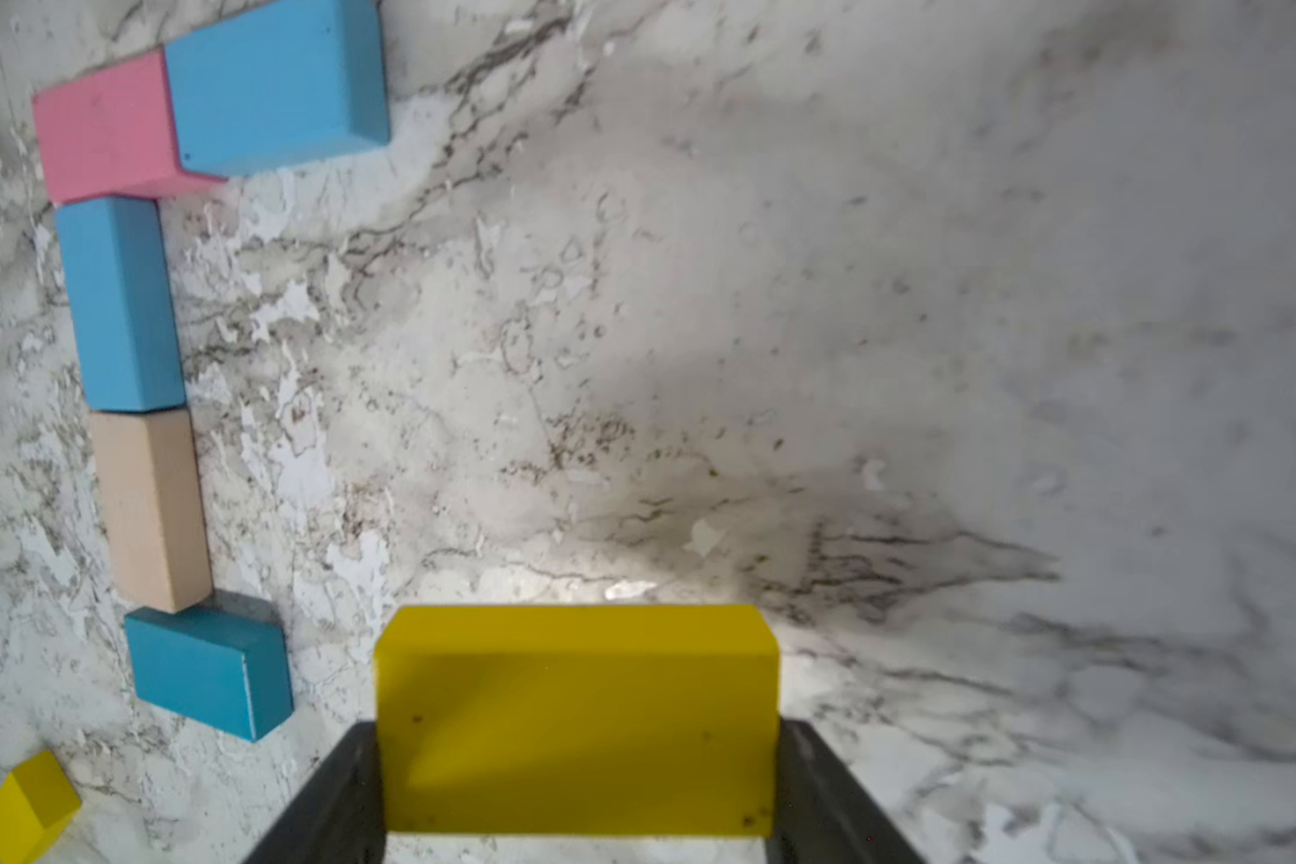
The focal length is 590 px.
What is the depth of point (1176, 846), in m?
0.101
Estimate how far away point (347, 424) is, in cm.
16.3
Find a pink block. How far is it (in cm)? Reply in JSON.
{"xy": [106, 126], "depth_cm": 16.0}
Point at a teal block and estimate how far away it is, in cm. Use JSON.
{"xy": [208, 669], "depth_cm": 18.3}
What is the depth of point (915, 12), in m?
0.097
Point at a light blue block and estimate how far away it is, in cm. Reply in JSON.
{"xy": [278, 78], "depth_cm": 13.4}
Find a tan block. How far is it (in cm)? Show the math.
Pixel: (149, 509)
Endpoints: (138, 414), (166, 611)
Apparent size = √((166 − 138)² + (611 − 414)²) = 199 px
Real size ≈ 5.9 cm
Depth = focal length × real size ÷ apparent size = 590 × 5.9 ÷ 199 = 17.5 cm
